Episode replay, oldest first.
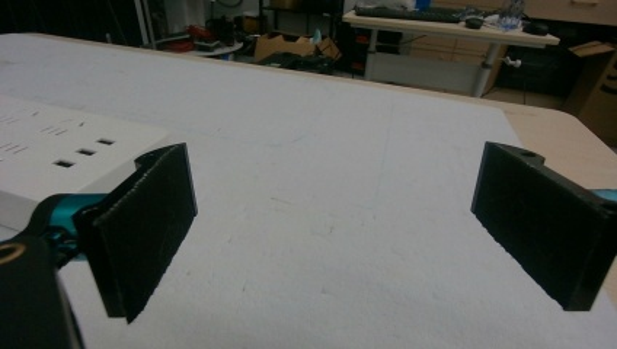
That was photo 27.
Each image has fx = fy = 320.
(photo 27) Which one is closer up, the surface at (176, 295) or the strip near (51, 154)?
the surface at (176, 295)
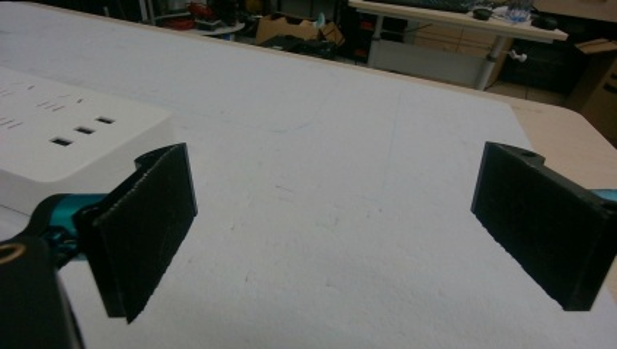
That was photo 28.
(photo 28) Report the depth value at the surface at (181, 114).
267 mm
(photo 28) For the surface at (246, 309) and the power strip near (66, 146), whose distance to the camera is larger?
the power strip near (66, 146)
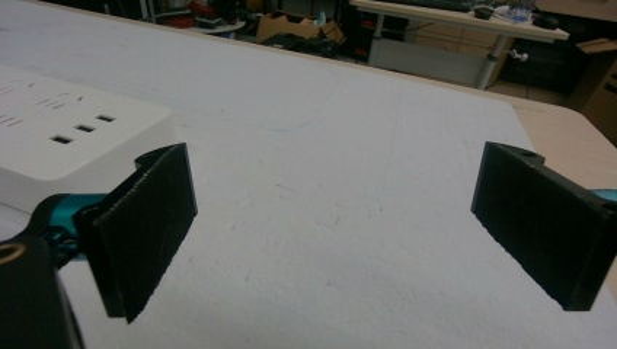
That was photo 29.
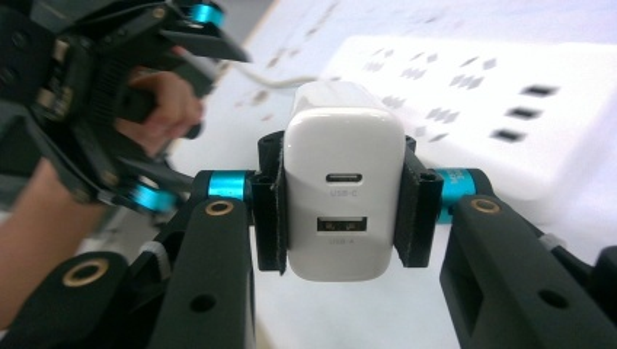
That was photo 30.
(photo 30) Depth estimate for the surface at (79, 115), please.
170 mm
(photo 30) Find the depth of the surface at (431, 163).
181 mm
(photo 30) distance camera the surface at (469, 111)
180 mm
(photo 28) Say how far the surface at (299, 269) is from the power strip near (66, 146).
139 mm
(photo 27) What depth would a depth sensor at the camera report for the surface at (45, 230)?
61 mm
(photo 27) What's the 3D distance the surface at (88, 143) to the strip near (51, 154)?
20 mm
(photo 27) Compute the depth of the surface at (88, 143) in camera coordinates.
194 mm
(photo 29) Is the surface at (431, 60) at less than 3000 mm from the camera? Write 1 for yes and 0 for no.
1
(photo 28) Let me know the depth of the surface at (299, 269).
152 mm
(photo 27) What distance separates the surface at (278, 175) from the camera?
229 mm
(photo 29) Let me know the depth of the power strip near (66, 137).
169 mm
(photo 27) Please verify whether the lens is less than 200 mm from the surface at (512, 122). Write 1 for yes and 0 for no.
0
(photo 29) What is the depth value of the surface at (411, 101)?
341 mm
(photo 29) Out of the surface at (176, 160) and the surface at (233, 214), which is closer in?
the surface at (176, 160)
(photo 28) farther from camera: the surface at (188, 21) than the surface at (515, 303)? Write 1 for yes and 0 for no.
1
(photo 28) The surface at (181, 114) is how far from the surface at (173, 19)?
2643 mm
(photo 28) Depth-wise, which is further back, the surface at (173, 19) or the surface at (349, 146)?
the surface at (173, 19)
